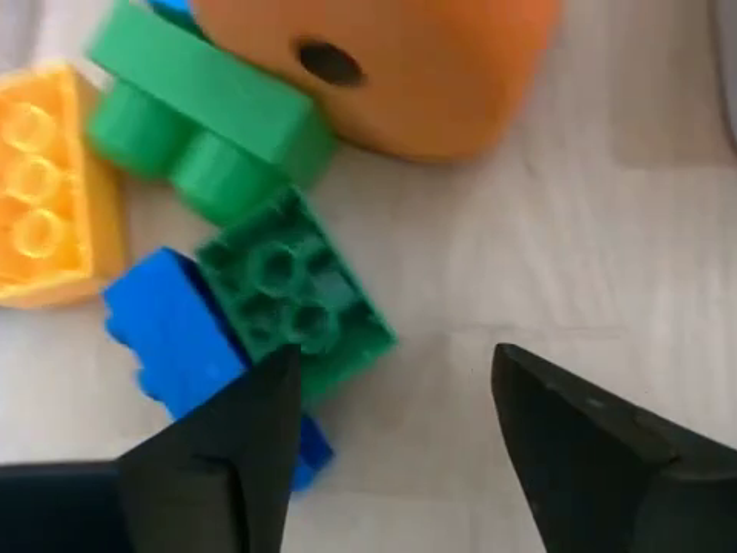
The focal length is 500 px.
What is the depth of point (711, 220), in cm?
13.3
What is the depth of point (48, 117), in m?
0.141
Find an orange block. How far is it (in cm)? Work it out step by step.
Position in the image: (48, 215)
Edges: (39, 67), (52, 305)
Size in pixels = √((52 - 39)² + (305 - 67)²) = 238 px
Actual size ≈ 6.8 cm
Distance from the camera = focal length × actual size / size in pixels = 500 × 6.8 / 238 = 14.3 cm
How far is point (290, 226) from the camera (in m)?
0.127
